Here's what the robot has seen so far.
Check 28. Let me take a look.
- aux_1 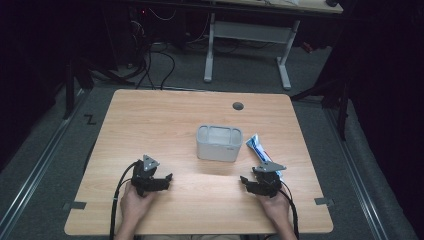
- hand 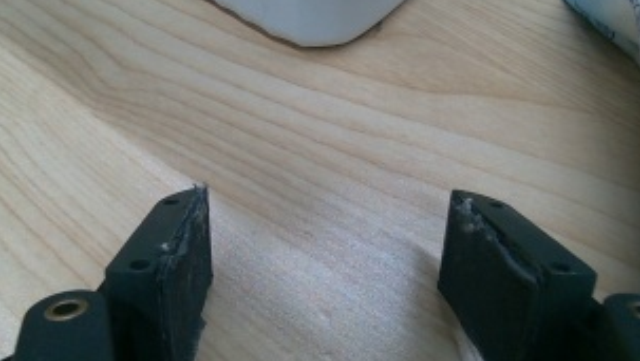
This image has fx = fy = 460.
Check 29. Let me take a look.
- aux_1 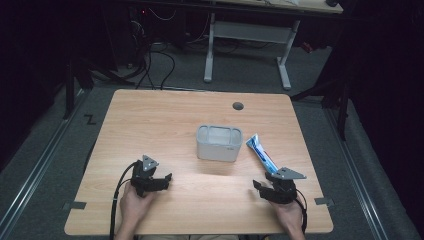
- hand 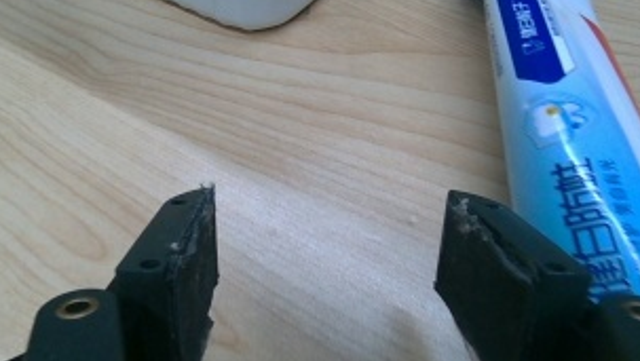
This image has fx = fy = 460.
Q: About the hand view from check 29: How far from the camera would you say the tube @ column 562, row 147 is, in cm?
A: roughly 10.9cm
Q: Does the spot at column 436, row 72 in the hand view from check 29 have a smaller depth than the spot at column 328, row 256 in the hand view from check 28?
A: no
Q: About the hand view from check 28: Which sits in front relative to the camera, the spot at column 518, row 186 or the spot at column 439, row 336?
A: the spot at column 439, row 336
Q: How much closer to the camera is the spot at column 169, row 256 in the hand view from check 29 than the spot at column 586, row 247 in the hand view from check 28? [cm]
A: 4.6cm
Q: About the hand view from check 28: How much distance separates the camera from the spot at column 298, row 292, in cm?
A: roughly 10.5cm
